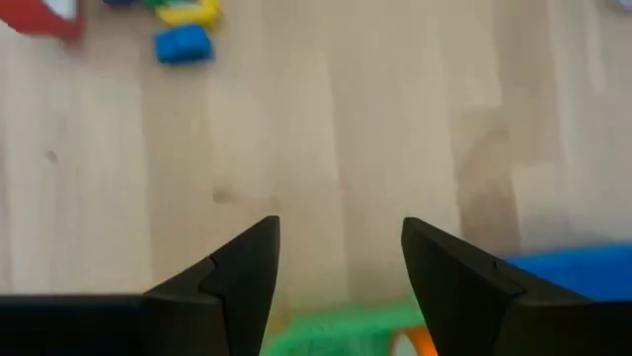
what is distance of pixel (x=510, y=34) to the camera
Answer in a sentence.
The distance between the lens and pixel (x=510, y=34) is 273 millimetres.

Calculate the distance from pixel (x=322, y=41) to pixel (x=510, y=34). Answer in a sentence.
In the real scene, pixel (x=322, y=41) and pixel (x=510, y=34) are separated by 163 millimetres, point to point.

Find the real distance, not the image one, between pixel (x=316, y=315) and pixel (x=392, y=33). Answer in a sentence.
A string stretched from pixel (x=316, y=315) to pixel (x=392, y=33) would measure 234 millimetres.

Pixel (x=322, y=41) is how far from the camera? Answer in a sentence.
Pixel (x=322, y=41) has a depth from the camera of 258 millimetres.

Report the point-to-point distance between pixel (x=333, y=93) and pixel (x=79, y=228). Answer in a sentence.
The direct distance between pixel (x=333, y=93) and pixel (x=79, y=228) works out to 219 millimetres.

